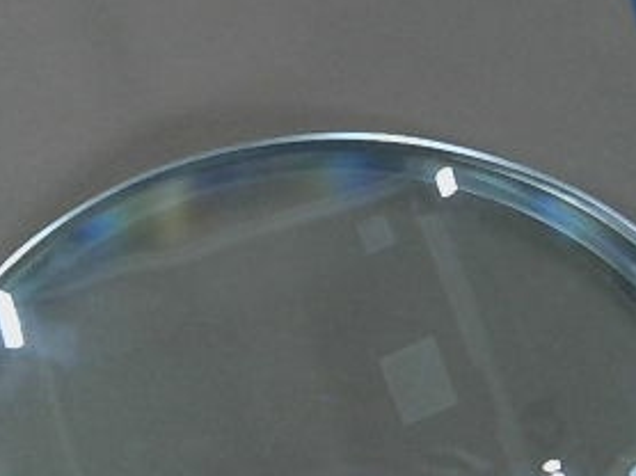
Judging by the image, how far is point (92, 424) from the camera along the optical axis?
19.5 centimetres

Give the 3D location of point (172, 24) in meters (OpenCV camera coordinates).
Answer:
(-0.026, -0.038, 0.186)

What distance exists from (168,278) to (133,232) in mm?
10

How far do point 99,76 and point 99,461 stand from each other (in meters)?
0.070

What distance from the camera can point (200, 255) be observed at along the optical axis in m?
0.193

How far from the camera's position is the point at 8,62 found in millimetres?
186

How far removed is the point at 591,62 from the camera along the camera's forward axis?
0.191 meters

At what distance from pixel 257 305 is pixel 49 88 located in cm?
5.4

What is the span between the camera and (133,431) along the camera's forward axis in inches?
7.72

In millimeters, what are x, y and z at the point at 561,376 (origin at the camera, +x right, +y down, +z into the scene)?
(45, 26, 198)

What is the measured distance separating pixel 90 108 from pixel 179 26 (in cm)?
2.2

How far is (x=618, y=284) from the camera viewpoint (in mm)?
196

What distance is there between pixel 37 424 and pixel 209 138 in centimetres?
6.1

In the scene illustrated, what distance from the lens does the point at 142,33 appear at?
0.610ft

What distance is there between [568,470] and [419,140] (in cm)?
6.8

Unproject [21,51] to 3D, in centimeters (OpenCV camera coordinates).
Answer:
(-5.2, -3.3, 18.6)

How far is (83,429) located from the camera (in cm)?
19.5

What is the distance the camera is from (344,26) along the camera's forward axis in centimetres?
18.8
